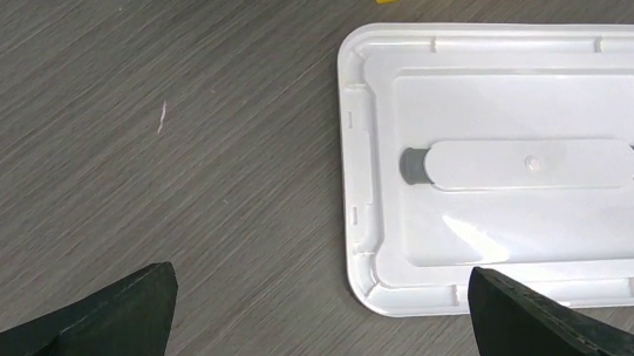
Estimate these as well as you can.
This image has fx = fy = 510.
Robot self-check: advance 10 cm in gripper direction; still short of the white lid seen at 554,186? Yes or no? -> Yes.
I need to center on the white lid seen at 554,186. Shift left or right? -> Right.
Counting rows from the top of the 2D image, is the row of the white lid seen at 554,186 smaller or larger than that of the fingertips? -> Smaller.
